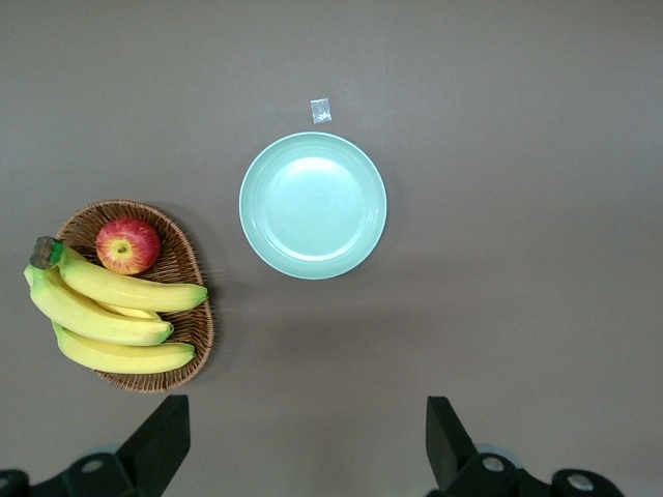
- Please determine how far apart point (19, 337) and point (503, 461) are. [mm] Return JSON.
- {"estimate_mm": 722}
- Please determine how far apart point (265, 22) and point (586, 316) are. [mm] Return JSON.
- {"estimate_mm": 609}
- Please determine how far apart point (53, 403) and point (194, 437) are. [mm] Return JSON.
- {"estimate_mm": 224}
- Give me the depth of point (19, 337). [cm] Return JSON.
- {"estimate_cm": 60.0}
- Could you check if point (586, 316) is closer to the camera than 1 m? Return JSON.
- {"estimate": true}
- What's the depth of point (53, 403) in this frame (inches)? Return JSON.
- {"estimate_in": 24.3}
